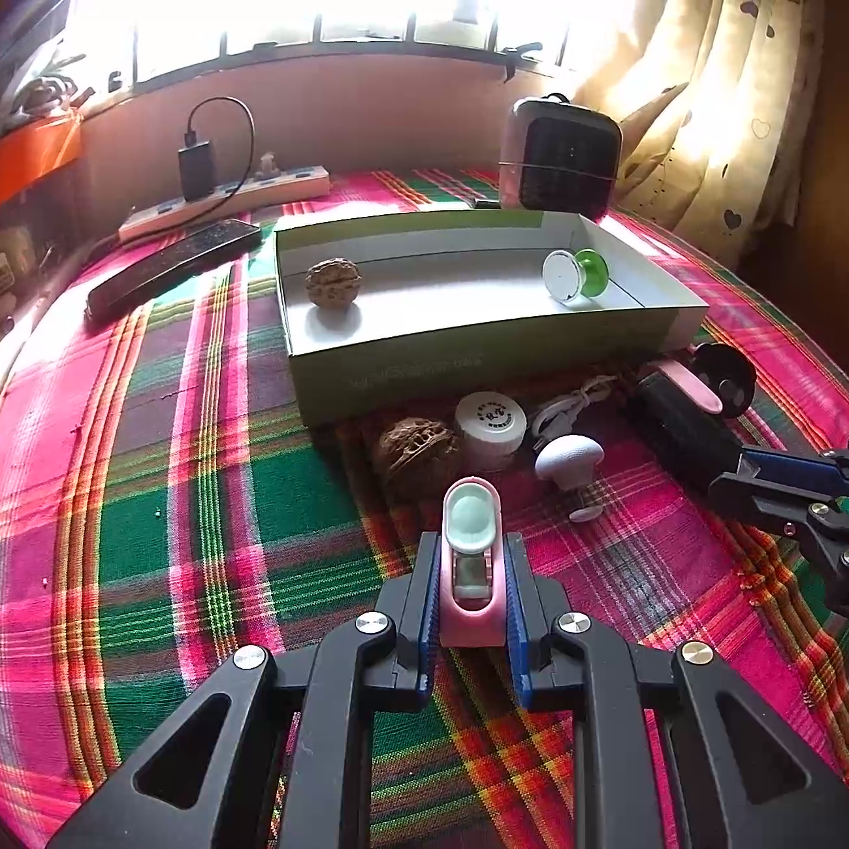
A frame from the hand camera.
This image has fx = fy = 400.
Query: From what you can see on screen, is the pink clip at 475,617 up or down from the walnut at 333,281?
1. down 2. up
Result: 1
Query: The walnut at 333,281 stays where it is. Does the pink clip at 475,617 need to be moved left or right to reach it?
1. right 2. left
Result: 2
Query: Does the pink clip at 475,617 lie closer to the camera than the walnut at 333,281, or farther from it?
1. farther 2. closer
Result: 2
